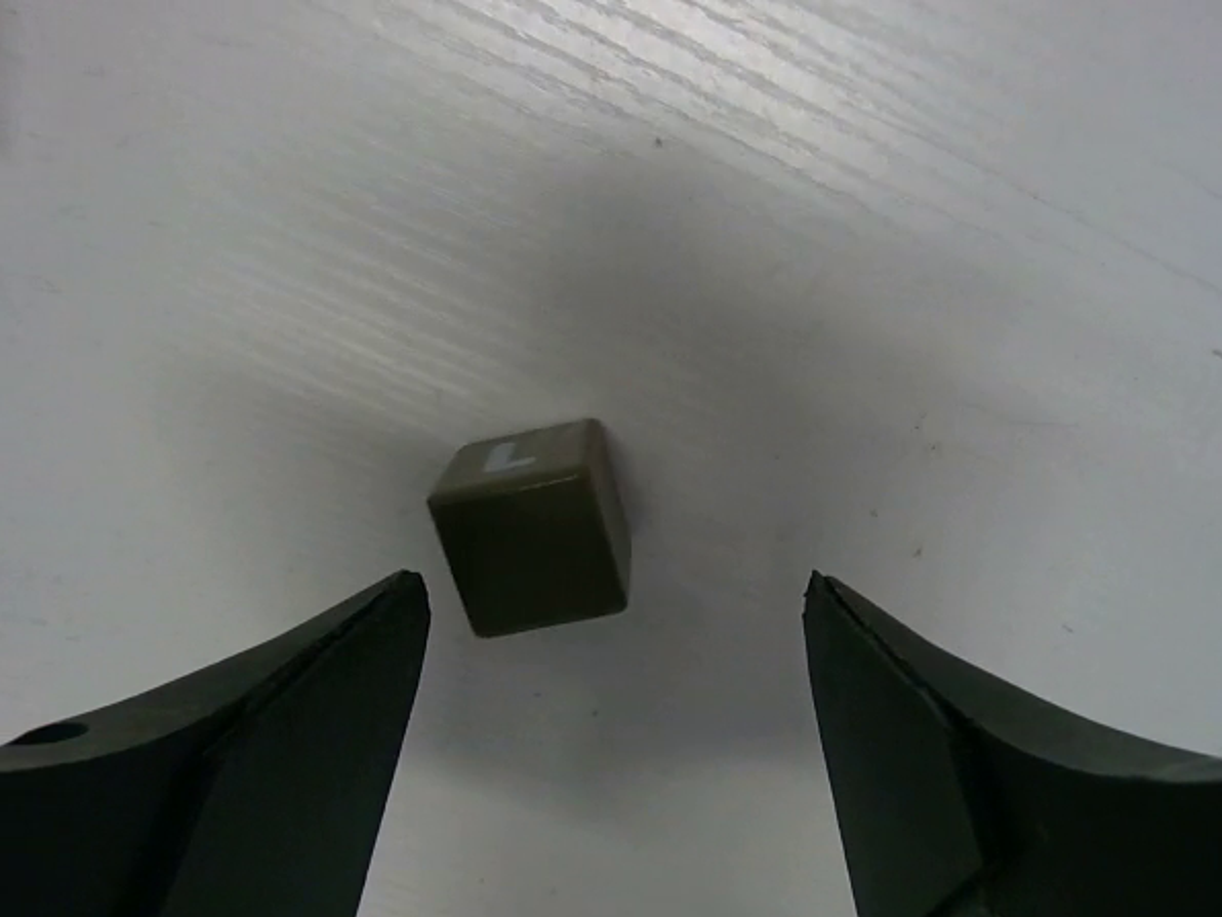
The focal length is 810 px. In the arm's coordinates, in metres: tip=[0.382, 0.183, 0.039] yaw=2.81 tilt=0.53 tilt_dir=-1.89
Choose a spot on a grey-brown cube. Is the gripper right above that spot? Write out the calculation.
Grey-brown cube: at (527, 511)
Where the gripper would land: (614, 593)
Gap right in the picture ≈ -0.015 m
Gap up in the picture ≈ 0.018 m
Picture right, in the arm's axes = (cos(yaw), sin(yaw)) = (cos(2.81), sin(2.81)) = (-0.946, 0.326)
Picture up, in the arm's axes = (-sin(yaw), cos(yaw)) = (-0.326, -0.946)
Move = gap right × picture right + gap up × picture up = -0.015 × (-0.946, 0.326) + 0.018 × (-0.326, -0.946) = (0.008, -0.022) m
Target = tip + move = (0.382, 0.183) + (0.008, -0.022) = (0.390, 0.161) m
Distance to move = √(0.008² + (-0.022)²) = 0.023 m
Lined up (within 0.02 m)? 0.023 ≥ 0.02, so no
